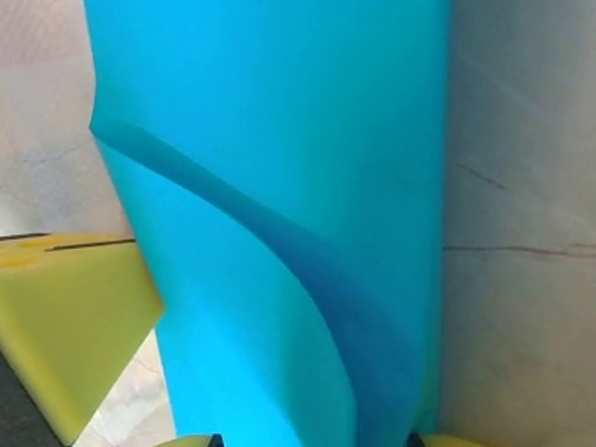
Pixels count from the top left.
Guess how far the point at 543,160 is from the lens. About 7 centimetres from the camera.
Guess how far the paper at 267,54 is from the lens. About 9 centimetres from the camera.
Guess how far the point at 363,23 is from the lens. About 8 centimetres from the camera.
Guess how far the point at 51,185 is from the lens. About 17 centimetres from the camera.
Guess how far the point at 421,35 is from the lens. About 7 centimetres from the camera.
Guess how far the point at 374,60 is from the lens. About 8 centimetres from the camera.
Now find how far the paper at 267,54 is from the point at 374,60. I'd say 2 centimetres.
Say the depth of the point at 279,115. That's 9 centimetres.
